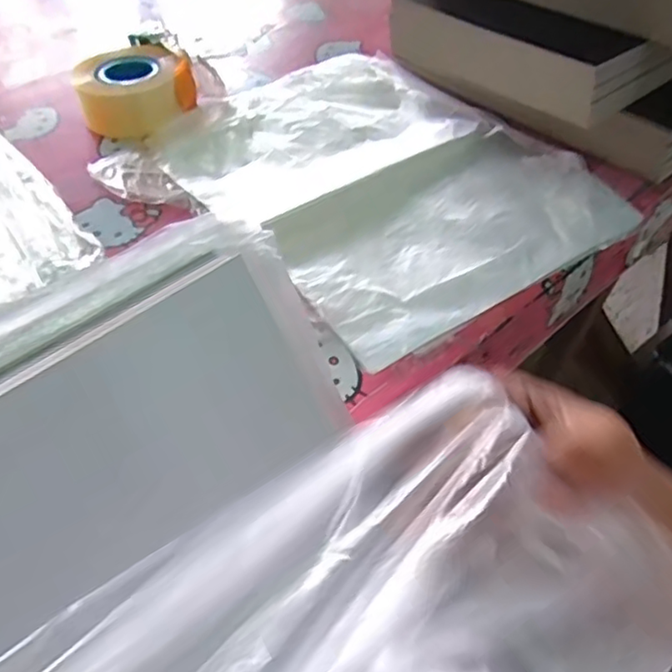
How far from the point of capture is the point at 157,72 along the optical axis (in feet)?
2.29

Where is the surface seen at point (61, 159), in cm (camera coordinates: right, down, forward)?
(-29.6, -19.0, 66.9)

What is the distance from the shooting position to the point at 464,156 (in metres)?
0.63

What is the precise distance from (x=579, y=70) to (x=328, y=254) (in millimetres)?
269

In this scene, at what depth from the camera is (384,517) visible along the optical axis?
174mm

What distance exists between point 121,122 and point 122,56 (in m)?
0.09

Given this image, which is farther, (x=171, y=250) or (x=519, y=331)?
(x=519, y=331)

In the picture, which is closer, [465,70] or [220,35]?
[465,70]

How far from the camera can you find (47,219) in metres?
0.57

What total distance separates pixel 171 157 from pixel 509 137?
35.9 cm

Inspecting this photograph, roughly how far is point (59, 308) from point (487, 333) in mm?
313

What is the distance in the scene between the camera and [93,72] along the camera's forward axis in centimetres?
69.4

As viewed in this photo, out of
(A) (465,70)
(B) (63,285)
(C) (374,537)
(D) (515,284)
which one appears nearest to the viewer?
(C) (374,537)

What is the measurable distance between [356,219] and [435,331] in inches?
5.85

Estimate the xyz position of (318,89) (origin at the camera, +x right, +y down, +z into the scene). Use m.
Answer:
(-0.021, -0.289, 0.728)

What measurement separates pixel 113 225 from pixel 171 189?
0.07 m

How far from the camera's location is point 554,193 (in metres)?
0.59

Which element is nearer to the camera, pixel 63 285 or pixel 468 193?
pixel 63 285

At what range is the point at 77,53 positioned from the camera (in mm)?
860

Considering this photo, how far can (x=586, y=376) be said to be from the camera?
1.30 m

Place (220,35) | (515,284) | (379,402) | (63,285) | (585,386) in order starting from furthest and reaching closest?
(585,386) > (220,35) > (515,284) > (379,402) > (63,285)

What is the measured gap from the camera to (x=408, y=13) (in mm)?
674

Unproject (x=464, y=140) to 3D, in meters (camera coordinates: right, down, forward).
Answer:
(0.135, -0.205, 0.649)
